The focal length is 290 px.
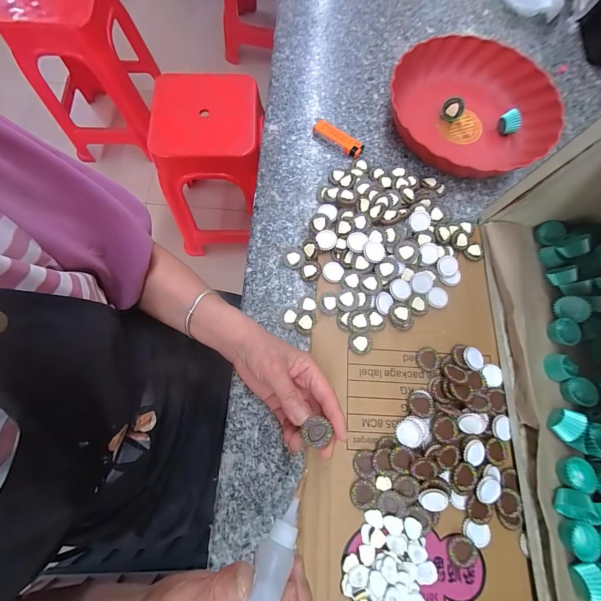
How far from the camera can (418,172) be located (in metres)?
0.433

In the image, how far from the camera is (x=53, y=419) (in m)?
0.185

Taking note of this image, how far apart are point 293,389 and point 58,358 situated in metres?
0.181

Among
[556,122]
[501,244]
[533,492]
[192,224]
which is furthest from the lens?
[192,224]

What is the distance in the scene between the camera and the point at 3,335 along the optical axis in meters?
0.168

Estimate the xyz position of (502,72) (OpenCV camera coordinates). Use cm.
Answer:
(31.7, -35.8, 45.2)

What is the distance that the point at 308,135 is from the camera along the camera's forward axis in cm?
44.5

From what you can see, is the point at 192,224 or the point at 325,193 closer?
the point at 325,193

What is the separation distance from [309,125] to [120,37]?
1241mm

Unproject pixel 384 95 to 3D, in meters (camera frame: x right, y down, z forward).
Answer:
(0.136, -0.333, 0.468)

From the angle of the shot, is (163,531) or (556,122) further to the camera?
(556,122)

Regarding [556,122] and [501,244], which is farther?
[556,122]

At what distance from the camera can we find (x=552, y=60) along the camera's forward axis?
49.9 centimetres

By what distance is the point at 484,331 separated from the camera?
1.197 feet

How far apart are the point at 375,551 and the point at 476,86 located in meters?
0.658

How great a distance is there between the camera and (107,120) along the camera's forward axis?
146.0 cm

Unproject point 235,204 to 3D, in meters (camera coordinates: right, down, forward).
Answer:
(-0.278, -0.409, 1.224)

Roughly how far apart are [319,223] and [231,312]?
6.47 inches

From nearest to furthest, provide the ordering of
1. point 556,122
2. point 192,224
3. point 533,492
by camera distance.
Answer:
point 533,492
point 556,122
point 192,224

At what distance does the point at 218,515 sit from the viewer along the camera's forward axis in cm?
30.5

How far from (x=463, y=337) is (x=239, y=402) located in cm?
28.5

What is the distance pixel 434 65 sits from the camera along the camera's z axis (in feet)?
1.490

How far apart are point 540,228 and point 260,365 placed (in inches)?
16.07
